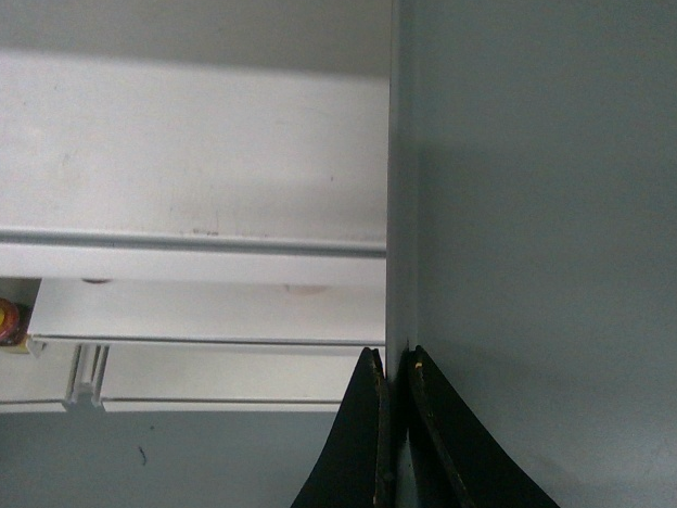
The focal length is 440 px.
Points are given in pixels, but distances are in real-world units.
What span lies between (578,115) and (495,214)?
42mm

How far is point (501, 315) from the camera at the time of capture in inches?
4.21

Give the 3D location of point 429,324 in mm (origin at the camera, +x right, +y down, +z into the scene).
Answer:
(22, 17, 105)

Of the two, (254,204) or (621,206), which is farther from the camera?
(254,204)

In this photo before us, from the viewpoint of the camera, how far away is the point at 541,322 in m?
0.11

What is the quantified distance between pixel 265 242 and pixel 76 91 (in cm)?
17.0

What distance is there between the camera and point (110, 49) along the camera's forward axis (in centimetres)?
31.1

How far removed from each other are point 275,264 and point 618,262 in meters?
0.19

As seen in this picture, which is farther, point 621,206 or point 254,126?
point 254,126

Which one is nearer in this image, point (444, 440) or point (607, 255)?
point (444, 440)

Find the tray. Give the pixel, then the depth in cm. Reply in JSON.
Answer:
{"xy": [534, 213], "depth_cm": 11.6}

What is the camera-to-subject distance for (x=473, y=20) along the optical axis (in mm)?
131

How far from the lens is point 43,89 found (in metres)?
0.30

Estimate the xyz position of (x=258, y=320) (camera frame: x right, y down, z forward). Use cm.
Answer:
(-10.0, 8.4, 55.1)

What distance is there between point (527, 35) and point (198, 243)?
20.0 cm

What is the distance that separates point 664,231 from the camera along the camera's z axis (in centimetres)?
11.8

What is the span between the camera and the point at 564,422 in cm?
10.0

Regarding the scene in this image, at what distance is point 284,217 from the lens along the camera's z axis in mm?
268

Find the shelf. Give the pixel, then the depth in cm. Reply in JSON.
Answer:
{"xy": [188, 145], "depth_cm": 28.5}
